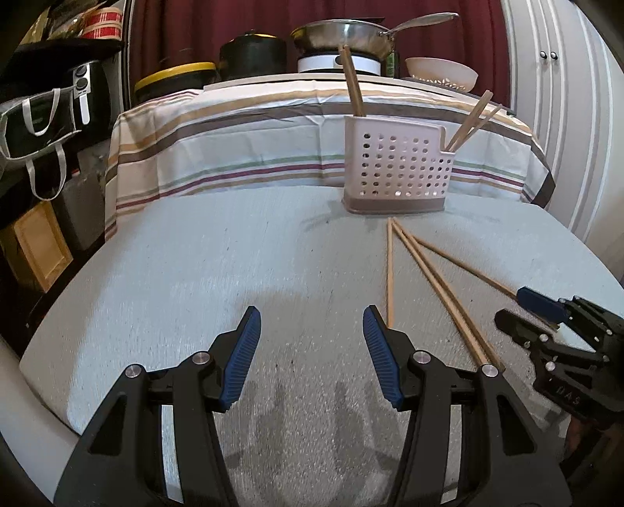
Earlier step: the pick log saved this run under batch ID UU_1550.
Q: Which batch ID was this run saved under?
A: Batch ID UU_1550
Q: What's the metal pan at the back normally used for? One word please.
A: Cooking
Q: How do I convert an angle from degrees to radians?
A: Multiply the degrees by pi and divide by 180.
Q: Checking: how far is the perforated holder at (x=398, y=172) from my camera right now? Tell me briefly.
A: I'd say 32.8 centimetres.
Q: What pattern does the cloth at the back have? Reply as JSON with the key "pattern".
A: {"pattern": "stripes"}
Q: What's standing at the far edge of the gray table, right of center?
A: It's a pale plastic basket with holes in its sides, holding some sticks.
